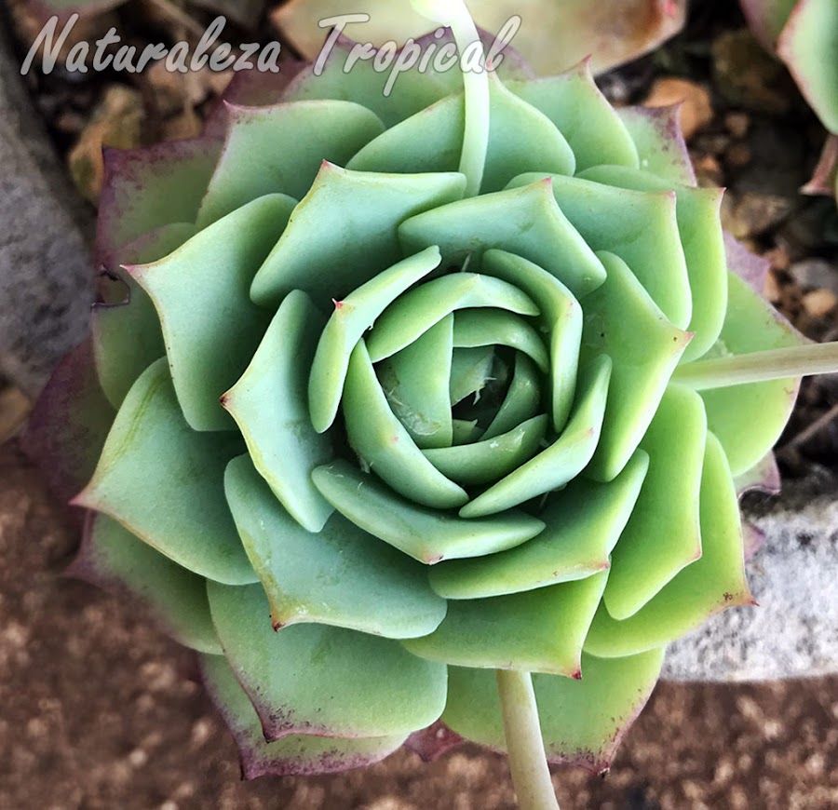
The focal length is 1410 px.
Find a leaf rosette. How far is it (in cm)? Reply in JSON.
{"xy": [414, 411], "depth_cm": 24.7}
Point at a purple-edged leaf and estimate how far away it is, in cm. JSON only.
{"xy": [323, 673], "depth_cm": 26.7}
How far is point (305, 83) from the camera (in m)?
0.28
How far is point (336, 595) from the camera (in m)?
0.25
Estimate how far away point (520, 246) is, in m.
0.26
